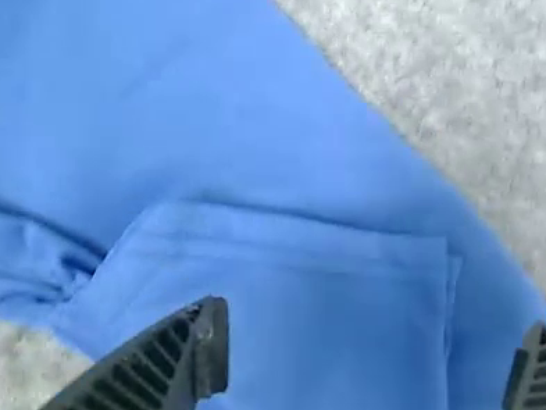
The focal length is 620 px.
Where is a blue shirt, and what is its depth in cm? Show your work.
Position in the image: (270, 299)
Endpoints: (22, 323), (311, 46)
Apparent size = √((311 - 22)² + (323 - 46)²) = 400 px
Real size ≈ 13.1 cm
Depth = focal length × real size / apparent size = 620 × 13.1 / 400 = 20.3 cm
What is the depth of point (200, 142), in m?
0.209
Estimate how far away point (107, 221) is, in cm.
20.0
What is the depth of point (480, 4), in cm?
23.7
